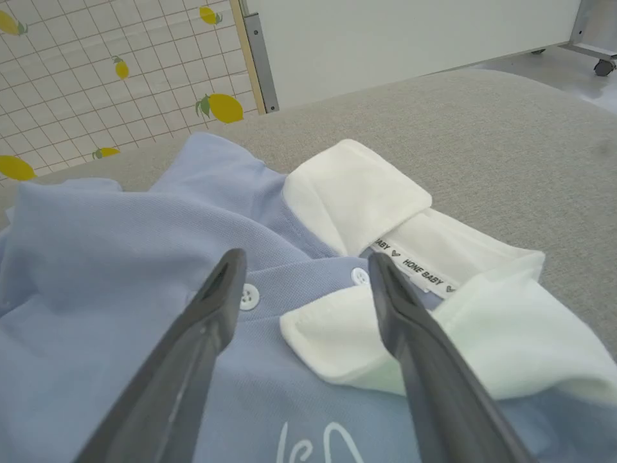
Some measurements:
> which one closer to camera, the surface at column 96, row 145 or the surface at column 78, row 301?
The surface at column 78, row 301.
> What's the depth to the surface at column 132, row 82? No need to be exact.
75 cm.
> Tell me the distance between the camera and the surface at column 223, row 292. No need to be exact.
9 cm.
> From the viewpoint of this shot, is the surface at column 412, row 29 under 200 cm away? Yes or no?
Yes.
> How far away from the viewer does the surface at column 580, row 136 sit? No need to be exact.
26 cm.
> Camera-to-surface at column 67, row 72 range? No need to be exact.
70 cm.
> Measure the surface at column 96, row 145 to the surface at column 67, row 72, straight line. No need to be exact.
19 cm.
